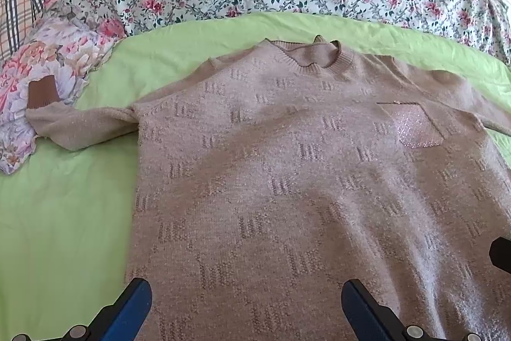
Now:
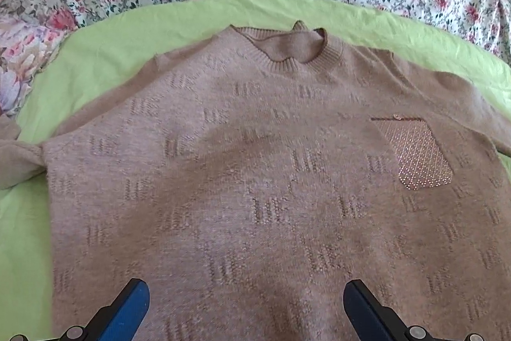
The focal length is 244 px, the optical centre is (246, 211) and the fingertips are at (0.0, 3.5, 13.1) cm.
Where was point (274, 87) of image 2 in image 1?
[304, 82]
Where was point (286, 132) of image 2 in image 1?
[316, 107]
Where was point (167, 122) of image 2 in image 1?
[231, 99]
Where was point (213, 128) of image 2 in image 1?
[263, 106]
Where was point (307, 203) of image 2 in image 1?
[334, 149]
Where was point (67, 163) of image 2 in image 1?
[155, 119]
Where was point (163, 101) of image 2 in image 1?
[227, 85]
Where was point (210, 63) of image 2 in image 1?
[256, 64]
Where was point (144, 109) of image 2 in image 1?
[214, 89]
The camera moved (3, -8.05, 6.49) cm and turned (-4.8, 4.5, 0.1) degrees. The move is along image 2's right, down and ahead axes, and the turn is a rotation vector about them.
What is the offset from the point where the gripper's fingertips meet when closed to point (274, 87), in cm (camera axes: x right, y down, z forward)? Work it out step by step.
Match in image 1: (304, 82)
Lens distortion: too large to triangulate
Depth by eye ~ 24.0 cm
Right of the camera ~ 3.0 cm
Down from the camera ~ -13.5 cm
Offset = (right, down, depth) - fingertips = (3.0, -13.5, 24.0) - (0.0, 3.5, 13.1) = (3.0, -17.0, 10.9) cm
Between the fingers? no
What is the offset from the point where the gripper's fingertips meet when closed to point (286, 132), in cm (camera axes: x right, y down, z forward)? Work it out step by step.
Match in image 1: (316, 107)
Lens distortion: too large to triangulate
Depth by eye ~ 20.3 cm
Right of the camera ~ 3.5 cm
Down from the camera ~ -6.9 cm
Offset = (right, down, depth) - fingertips = (3.5, -6.9, 20.3) - (0.0, 3.5, 13.1) = (3.5, -10.4, 7.2) cm
Between the fingers? no
